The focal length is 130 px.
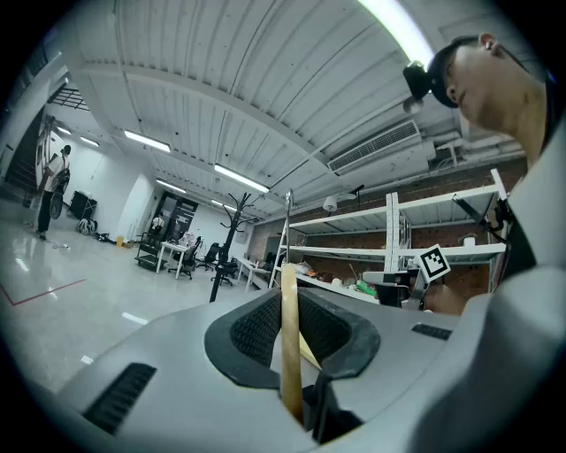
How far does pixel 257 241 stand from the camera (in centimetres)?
562.3

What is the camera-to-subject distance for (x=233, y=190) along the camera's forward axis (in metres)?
4.168

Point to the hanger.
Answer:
(289, 333)

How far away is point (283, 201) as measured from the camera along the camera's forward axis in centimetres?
384.0

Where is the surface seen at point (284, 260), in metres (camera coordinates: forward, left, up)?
(2.498, 0.000, -0.678)

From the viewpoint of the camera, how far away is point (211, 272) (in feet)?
14.676

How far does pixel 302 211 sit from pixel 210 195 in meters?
3.484

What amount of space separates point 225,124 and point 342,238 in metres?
2.694

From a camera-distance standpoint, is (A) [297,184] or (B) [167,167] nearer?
(A) [297,184]

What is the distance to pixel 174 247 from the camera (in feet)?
8.399

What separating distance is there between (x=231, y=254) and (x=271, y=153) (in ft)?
17.048

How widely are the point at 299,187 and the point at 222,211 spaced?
14.020 feet

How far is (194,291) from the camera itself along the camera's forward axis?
2369 mm

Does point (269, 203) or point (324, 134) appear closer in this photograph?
point (324, 134)

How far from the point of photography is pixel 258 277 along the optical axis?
419.6cm

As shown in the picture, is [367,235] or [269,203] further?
[269,203]

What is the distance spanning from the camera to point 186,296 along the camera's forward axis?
2.015 metres

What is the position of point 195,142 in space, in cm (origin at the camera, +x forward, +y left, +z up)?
(215.7, 180.8, 168.6)
